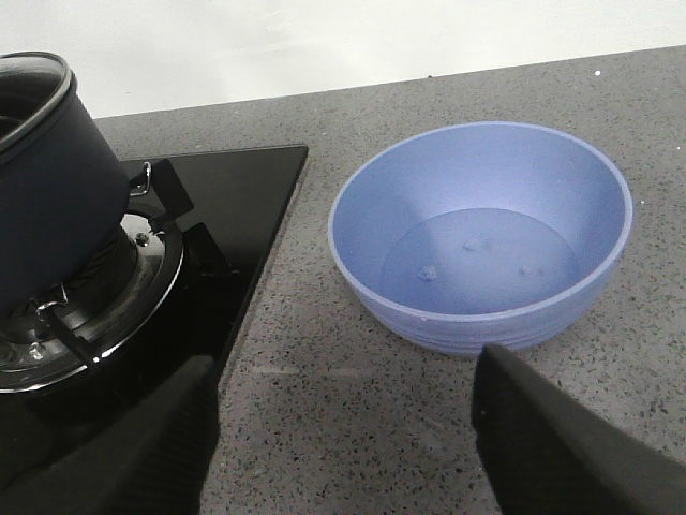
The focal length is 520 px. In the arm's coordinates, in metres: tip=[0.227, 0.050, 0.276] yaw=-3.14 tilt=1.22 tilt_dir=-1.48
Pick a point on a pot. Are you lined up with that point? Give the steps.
Pot: pixel (49, 193)
Spot straight below the gripper: below the picture
Gap right in the picture ≈ -0.175 m
Gap up in the picture ≈ 0.176 m
Picture right, in the arm's axes = (cos(yaw), sin(yaw)) = (cos(-3.14), sin(-3.14)) = (-1.000, -0.002)
Picture up, in the arm's axes = (-sin(yaw), cos(yaw)) = (0.002, -1.000)
Move = gap right × picture right + gap up × picture up = -0.175 × (-1.000, -0.002) + 0.176 × (0.002, -1.000) = (0.175, -0.176) m
Target = tip + move = (0.227, 0.050) + (0.175, -0.176) = (0.402, -0.126) m
Distance to move = √(0.175² + (-0.176)²) = 0.248 m
Lined up (within 0.02 m)? 0.248 ≥ 0.02, so no
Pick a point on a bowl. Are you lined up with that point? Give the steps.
Bowl: pixel (479, 231)
Spot straight below the gripper: below the picture
Gap right in the picture ≈ 0.055 m
Gap up in the picture ≈ 0.184 m
Picture right, in the arm's axes = (cos(yaw), sin(yaw)) = (cos(-3.14), sin(-3.14)) = (-1.000, -0.002)
Picture up, in the arm's axes = (-sin(yaw), cos(yaw)) = (0.002, -1.000)
Move = gap right × picture right + gap up × picture up = 0.055 × (-1.000, -0.002) + 0.184 × (0.002, -1.000) = (-0.055, -0.184) m
Target = tip + move = (0.227, 0.050) + (-0.055, -0.184) = (0.172, -0.134) m
Distance to move = √((-0.055)² + (-0.184)²) = 0.192 m
Lined up (within 0.02 m)? 0.192 ≥ 0.02, so no
